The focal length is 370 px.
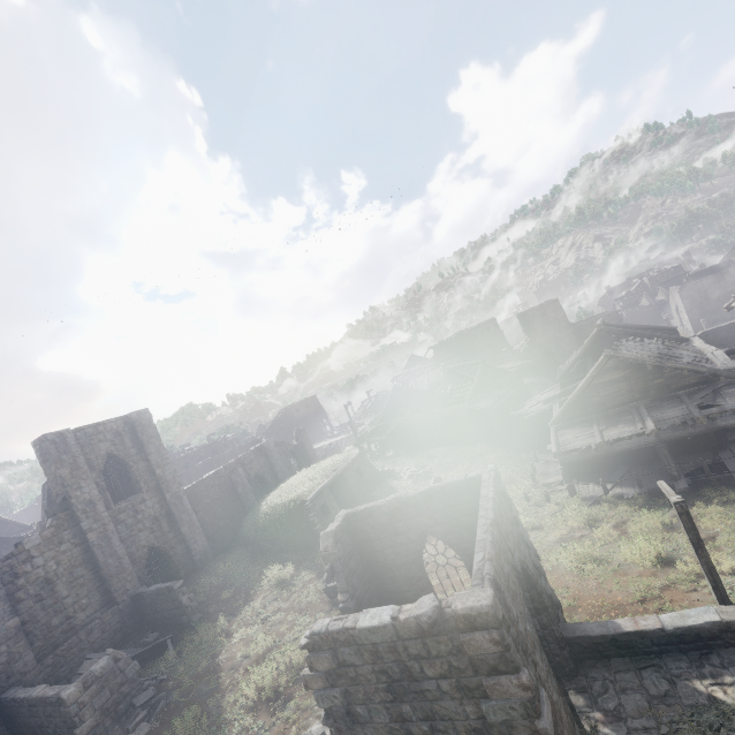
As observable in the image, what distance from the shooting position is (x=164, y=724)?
42.5 ft

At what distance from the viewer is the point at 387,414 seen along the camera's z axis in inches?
1786

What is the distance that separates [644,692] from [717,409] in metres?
13.5

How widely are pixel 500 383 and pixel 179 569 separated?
30380 mm

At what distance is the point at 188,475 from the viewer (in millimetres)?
46798

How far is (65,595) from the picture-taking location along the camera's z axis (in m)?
17.5

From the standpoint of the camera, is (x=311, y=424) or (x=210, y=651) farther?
(x=311, y=424)

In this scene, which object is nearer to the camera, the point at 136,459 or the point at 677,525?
the point at 677,525

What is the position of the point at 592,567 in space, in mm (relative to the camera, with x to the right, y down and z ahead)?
(8590, 7669, 14040)

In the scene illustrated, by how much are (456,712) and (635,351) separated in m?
20.8

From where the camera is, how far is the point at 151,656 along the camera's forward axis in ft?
54.6

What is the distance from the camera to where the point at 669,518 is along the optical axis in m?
15.1

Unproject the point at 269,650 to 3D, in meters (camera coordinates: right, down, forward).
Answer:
(-4.07, 11.74, 15.20)

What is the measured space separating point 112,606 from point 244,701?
1045cm

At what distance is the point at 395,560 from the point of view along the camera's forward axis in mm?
13049

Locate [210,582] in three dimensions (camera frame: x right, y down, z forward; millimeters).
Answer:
(-9087, 12479, 21257)

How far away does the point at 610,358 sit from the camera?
1985 cm

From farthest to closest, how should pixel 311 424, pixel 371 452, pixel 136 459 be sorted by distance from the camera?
pixel 311 424 > pixel 371 452 > pixel 136 459

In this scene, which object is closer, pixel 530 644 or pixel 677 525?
pixel 530 644

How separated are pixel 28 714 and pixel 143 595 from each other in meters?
5.73

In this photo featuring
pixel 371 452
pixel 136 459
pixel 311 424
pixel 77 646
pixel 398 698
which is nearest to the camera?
pixel 398 698

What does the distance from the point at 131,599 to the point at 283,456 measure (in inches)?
641

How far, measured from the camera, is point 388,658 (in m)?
7.08
